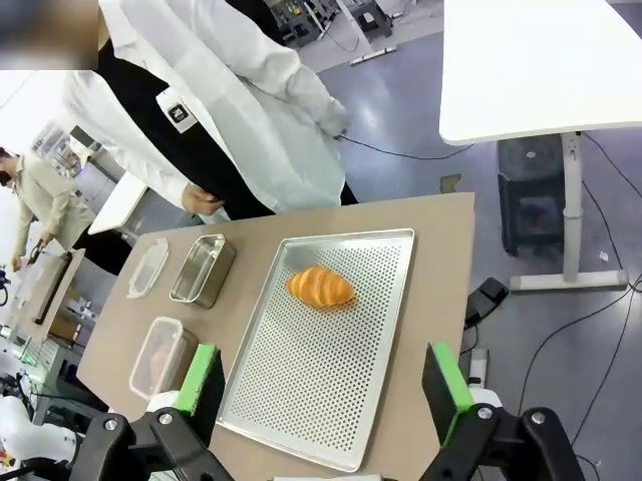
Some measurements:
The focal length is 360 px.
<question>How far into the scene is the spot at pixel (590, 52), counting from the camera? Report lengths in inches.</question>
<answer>approximately 24.2 inches</answer>
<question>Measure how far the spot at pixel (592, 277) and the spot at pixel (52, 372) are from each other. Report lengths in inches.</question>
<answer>approximately 100.7 inches</answer>
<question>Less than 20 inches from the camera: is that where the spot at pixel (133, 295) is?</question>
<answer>no</answer>
